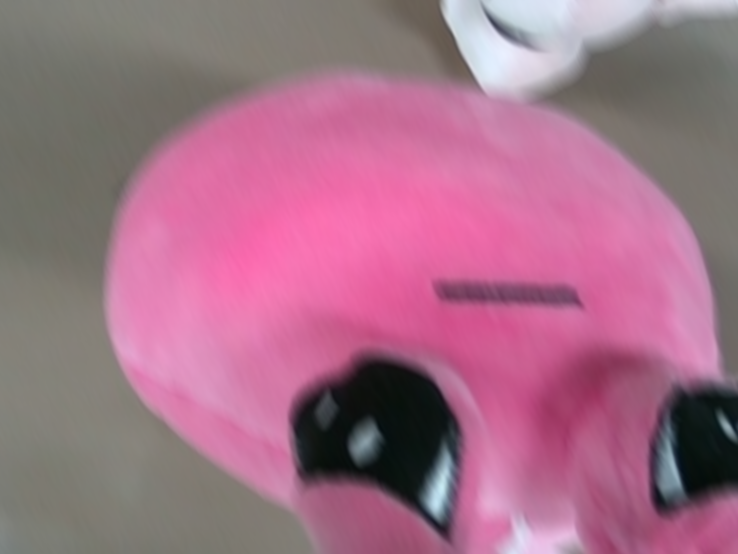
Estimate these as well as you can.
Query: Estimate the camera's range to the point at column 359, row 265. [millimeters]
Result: The distance between the camera and the point at column 359, row 265 comes out to 173 mm.
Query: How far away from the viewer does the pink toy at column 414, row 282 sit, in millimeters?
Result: The pink toy at column 414, row 282 is at a depth of 171 mm.
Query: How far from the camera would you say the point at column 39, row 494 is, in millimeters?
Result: The range from the camera to the point at column 39, row 494 is 630 mm.
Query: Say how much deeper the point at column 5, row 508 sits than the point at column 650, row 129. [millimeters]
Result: The camera's distance to the point at column 5, row 508 is greater than its distance to the point at column 650, row 129 by 104 mm.
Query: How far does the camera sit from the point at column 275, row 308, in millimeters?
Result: The point at column 275, row 308 sits 176 mm from the camera.
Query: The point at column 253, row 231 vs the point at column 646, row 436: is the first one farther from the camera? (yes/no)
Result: yes
